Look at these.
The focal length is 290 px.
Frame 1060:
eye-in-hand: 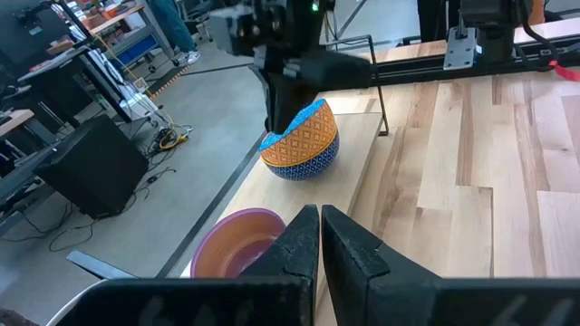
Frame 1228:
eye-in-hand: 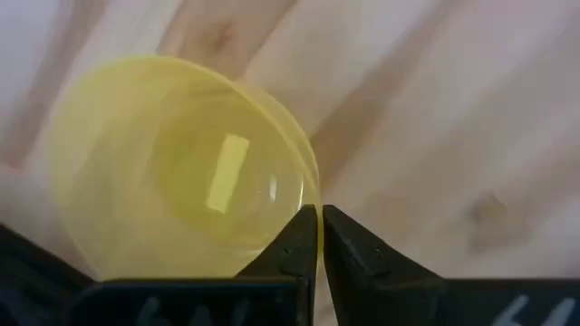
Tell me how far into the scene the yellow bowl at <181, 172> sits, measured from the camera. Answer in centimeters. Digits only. 15
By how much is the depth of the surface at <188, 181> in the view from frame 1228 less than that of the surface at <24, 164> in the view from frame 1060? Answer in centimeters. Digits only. 219
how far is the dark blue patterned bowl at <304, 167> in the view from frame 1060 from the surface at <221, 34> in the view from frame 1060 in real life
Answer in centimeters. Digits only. 20
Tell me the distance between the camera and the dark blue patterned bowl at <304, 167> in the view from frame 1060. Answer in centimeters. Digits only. 40
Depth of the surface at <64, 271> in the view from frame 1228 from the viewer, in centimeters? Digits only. 19
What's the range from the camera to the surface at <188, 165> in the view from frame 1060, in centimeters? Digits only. 246
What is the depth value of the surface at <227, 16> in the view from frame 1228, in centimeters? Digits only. 14
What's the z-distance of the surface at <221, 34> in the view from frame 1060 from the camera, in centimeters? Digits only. 27
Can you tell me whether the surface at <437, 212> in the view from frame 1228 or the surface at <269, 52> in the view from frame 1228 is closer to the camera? surface at <269, 52> in the view from frame 1228
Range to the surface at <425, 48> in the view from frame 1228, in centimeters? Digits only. 14
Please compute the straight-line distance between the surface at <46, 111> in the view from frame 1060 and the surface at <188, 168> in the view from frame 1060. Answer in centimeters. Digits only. 181
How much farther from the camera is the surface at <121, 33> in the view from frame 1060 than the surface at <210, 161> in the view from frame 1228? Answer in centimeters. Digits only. 424
